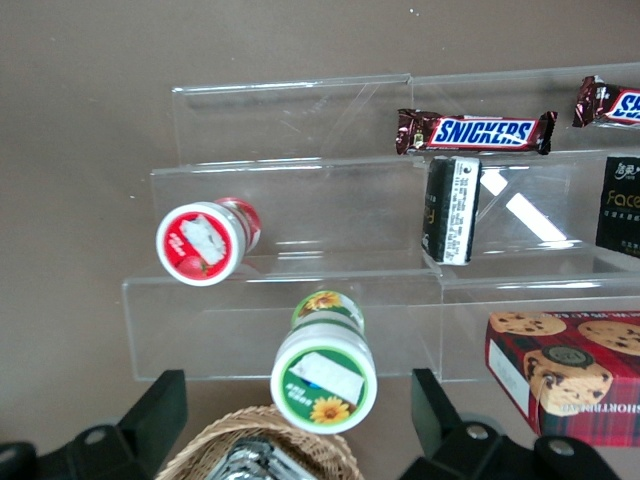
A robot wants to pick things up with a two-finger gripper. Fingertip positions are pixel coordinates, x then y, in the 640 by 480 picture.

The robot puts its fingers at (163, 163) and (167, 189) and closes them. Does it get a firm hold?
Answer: Yes

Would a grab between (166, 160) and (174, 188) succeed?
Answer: Yes

